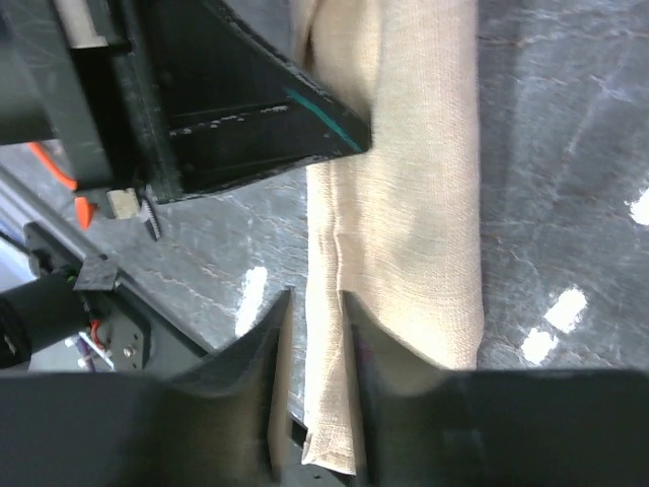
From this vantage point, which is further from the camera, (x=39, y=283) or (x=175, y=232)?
(x=39, y=283)

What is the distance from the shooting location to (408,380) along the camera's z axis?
0.225 ft

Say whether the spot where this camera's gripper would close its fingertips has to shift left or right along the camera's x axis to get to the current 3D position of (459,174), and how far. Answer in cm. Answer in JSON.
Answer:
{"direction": "right", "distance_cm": 5.2}

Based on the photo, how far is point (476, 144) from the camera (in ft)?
0.475

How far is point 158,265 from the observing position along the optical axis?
310 mm

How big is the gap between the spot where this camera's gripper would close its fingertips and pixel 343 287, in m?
0.043

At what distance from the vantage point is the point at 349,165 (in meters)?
0.174

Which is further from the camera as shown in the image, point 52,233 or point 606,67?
point 52,233

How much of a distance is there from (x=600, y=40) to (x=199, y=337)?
0.978 ft

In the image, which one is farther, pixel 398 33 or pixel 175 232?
pixel 175 232

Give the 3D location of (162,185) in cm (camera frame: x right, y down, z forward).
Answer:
(-5.3, -2.0, 13.1)

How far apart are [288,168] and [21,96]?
0.084m

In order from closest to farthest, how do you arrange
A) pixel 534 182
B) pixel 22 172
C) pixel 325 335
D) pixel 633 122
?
pixel 633 122, pixel 534 182, pixel 325 335, pixel 22 172

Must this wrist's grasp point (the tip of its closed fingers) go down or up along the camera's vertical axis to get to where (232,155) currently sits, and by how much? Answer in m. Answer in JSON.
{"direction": "up", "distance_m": 0.053}

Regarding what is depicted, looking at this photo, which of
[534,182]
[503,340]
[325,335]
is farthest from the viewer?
[325,335]

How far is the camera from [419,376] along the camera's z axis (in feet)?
0.235

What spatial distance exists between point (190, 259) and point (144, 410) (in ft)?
0.861

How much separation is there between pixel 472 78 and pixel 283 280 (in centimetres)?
14.9

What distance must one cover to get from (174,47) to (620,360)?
0.636ft

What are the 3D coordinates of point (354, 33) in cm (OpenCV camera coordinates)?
(1.3, -8.4, 15.6)

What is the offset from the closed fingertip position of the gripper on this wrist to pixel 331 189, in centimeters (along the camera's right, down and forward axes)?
(0.6, -4.6, 3.1)

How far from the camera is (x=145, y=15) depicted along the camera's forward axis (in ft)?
0.366

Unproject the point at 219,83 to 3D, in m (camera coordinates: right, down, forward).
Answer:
(-0.034, -0.053, 0.131)

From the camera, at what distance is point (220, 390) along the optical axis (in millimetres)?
60

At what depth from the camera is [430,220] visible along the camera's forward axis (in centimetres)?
15.5

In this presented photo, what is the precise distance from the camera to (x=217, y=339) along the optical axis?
299 millimetres
